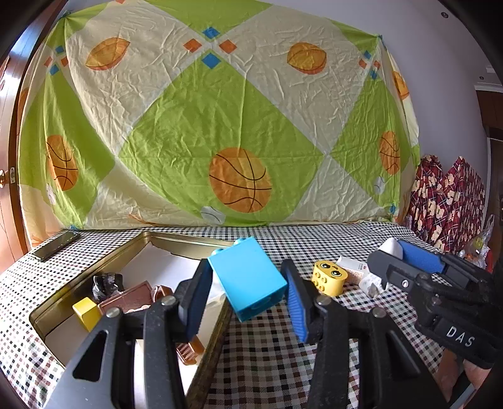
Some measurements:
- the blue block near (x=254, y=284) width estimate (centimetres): 3
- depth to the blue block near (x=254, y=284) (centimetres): 10
